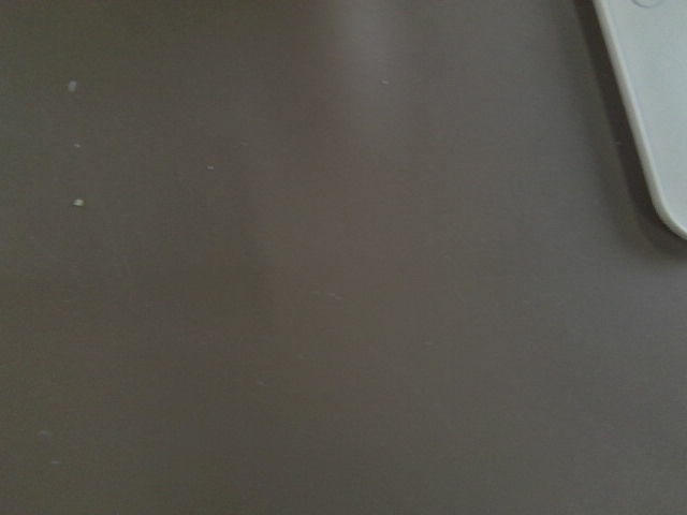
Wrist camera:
In camera coordinates, the spot at pixel x=322, y=116 has a depth of 304 millimetres.
The distance between the lens and the spot at pixel x=376, y=249 is 295 millimetres.
Relative to the camera, the spot at pixel x=103, y=438 sits at a depth of 277 millimetres.
